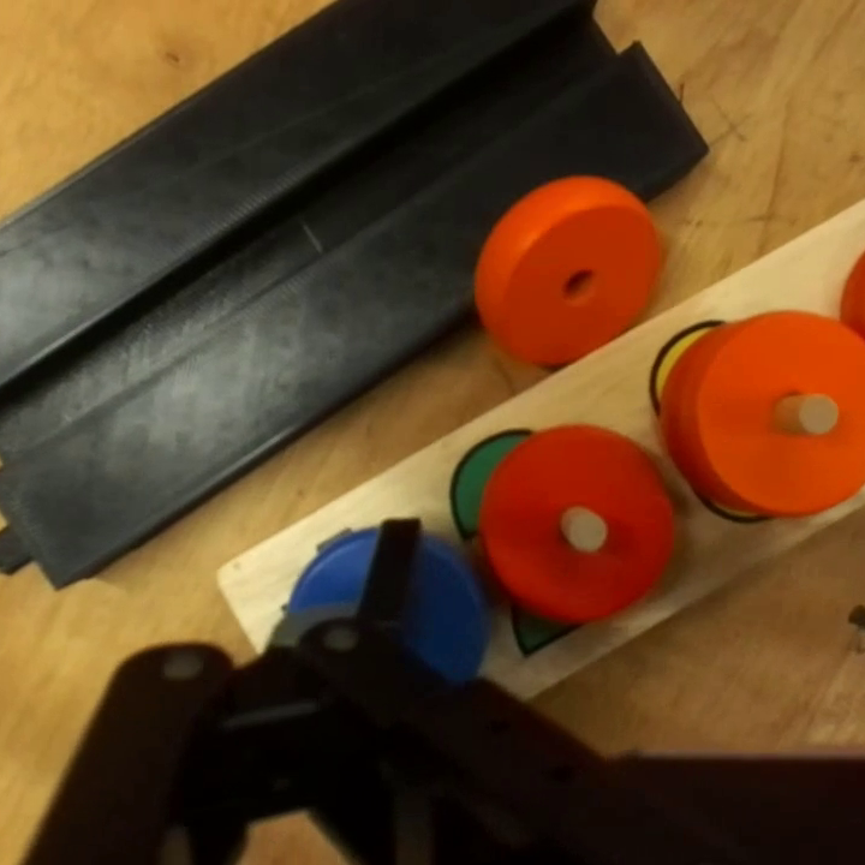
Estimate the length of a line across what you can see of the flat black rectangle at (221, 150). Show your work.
Actual size ≈ 2.5 cm
Edge pixels: (188, 99), (262, 214)
Apparent size = √((262 - 188)² + (214 - 99)²) = 137 px
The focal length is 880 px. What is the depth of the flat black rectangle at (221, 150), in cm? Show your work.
Distance from the camera = focal length · actual size / apparent size = 880 · 2.5 / 137 = 16.1 cm
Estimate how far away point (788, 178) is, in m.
0.185
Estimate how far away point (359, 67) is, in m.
0.165
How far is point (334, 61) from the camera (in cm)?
16.4
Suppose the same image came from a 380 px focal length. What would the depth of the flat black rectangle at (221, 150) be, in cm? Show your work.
Distance from the camera = focal length · actual size / apparent size = 380 · 2.5 / 137 = 6.9 cm
